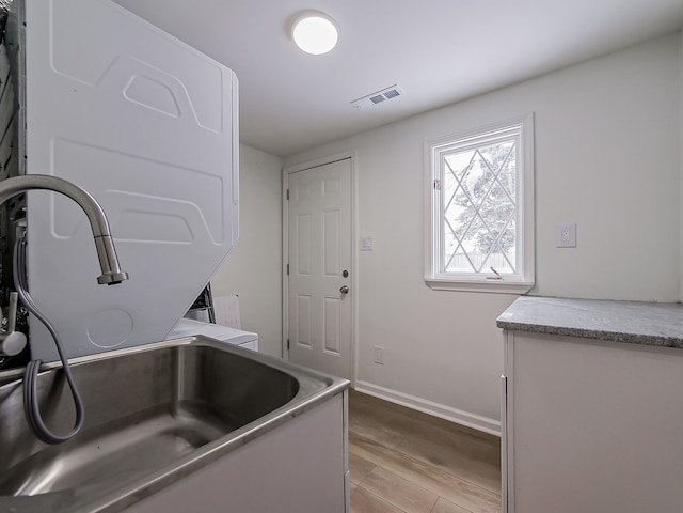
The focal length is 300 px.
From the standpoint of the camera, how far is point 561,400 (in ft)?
3.27

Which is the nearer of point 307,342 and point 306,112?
point 306,112

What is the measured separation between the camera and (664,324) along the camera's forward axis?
3.33 ft

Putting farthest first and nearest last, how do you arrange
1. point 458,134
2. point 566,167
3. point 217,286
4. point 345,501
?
point 217,286 → point 458,134 → point 566,167 → point 345,501

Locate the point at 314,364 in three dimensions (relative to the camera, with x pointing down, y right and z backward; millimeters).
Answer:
(1049, -264, -2908)

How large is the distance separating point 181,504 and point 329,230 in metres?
2.47

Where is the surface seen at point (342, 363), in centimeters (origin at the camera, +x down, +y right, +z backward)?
(97, 0, -271)

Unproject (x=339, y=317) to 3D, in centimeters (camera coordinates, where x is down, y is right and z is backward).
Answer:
(56, -1, -274)

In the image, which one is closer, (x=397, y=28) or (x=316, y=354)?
(x=397, y=28)

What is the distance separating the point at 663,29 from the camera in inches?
57.1

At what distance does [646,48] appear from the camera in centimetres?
153

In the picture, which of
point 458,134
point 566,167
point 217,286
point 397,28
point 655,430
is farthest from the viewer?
point 217,286

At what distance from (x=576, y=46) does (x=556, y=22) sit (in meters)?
0.27

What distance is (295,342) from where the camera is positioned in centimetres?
306

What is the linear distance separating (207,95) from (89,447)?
1.08 metres

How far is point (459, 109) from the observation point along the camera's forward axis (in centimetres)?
210

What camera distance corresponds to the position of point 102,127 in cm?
80

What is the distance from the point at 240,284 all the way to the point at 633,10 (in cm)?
299

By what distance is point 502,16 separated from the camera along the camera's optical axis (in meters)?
1.37

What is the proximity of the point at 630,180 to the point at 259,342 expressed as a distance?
2.94 m

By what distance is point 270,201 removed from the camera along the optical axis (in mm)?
3051

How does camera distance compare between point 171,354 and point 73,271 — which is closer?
point 73,271

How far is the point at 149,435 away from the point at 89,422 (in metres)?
0.15
